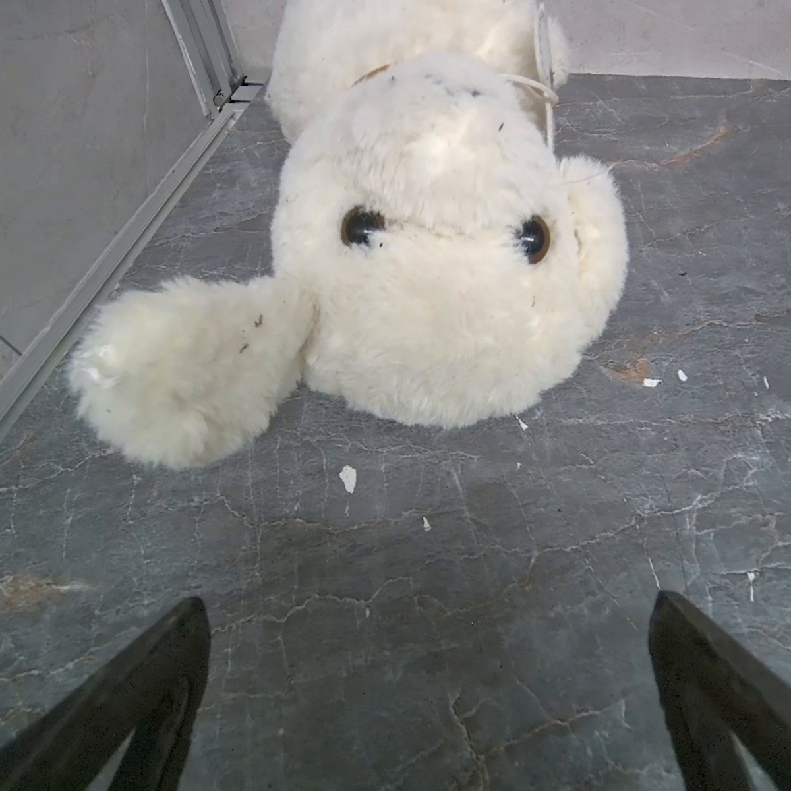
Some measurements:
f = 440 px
Q1. What is the projected distance from the fingertips to the white plush toy at <438, 294> along the approach direction?
A1. 6.7cm.

Q2. Work out how much the end effector should move sideways and vertically to point at the white plush toy at <438, 294>.
A2. Right by 0.2cm; up by 5.1cm.

